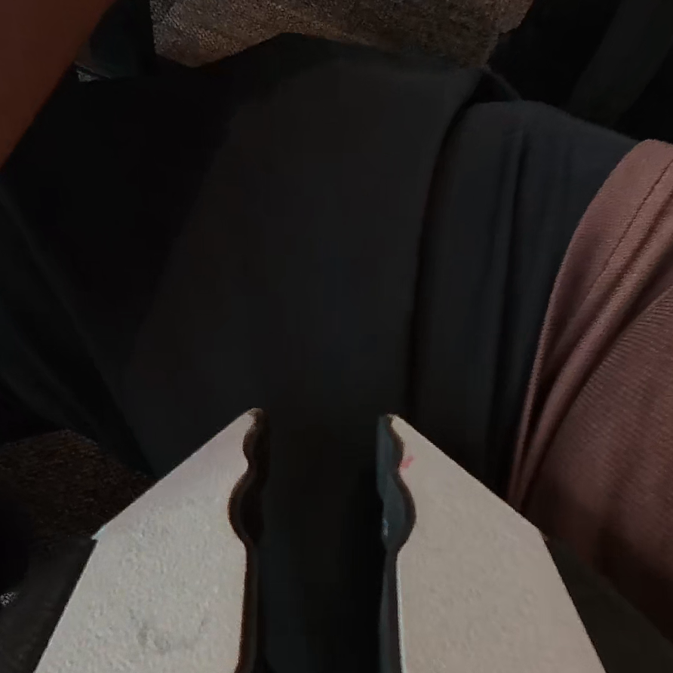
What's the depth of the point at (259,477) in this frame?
4.8 inches
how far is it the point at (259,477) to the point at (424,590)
2.0 inches
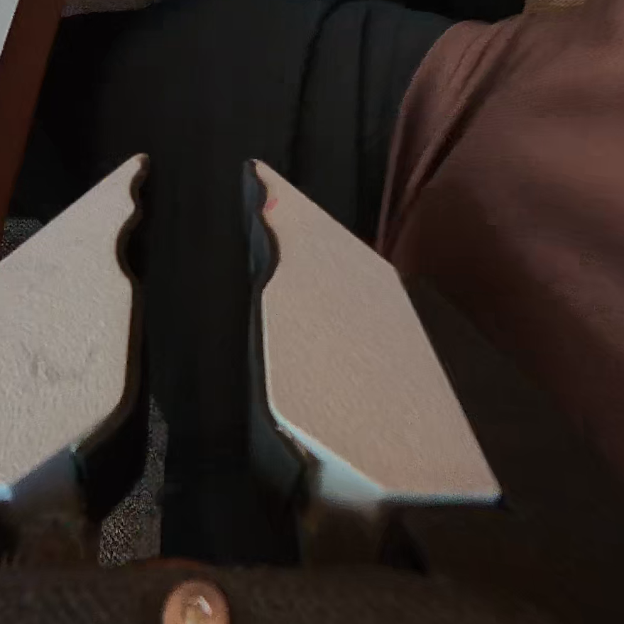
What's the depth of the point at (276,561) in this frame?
8.1 inches
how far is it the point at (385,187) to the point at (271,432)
7.5 inches
